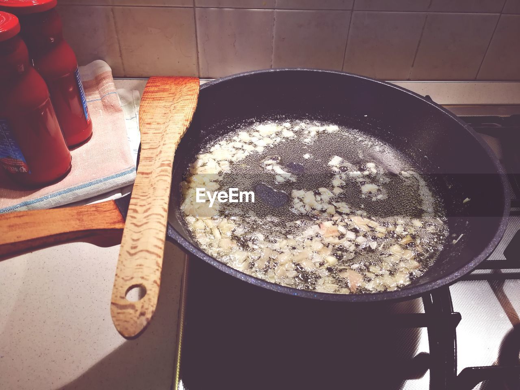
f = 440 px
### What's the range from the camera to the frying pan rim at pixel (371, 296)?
356 mm

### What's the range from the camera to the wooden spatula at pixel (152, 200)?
394 mm

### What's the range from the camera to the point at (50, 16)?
515 mm

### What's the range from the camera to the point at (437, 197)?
558 mm

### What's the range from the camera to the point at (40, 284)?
485 mm

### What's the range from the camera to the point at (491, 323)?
465 mm

